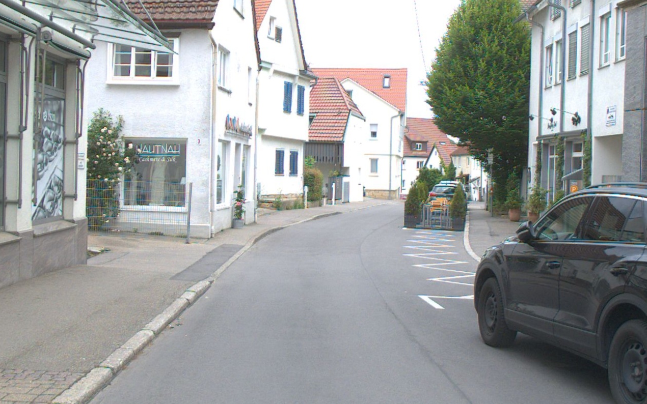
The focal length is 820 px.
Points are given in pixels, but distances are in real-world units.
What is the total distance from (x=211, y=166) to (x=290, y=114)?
18.5 metres

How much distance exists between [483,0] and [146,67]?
17205 millimetres

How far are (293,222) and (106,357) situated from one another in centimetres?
2236

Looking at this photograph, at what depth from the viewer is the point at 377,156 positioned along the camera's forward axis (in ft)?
239

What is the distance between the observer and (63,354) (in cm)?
679

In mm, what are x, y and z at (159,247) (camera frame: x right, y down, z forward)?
(-3539, 936, 17706)

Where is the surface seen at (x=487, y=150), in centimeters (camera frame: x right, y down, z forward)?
(743, -222, 3763)

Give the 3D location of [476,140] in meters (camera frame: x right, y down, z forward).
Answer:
(6.84, -2.66, 37.10)

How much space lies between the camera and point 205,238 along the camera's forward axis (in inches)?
776

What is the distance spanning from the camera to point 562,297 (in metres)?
6.74

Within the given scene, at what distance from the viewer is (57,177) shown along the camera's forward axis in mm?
12406

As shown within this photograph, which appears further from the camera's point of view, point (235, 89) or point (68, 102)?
point (235, 89)

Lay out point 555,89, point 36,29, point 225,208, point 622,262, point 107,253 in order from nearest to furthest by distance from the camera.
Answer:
point 622,262
point 36,29
point 107,253
point 225,208
point 555,89

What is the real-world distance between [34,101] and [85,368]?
219 inches

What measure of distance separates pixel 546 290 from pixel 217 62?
14.3 m

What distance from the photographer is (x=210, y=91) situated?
1974 cm

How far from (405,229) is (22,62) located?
58.7ft

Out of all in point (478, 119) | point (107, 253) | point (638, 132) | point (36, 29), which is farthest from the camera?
point (478, 119)

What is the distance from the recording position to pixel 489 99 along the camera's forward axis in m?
33.9

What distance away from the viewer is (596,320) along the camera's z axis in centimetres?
625

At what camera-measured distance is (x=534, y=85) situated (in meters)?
33.0

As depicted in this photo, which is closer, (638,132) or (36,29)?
(36,29)
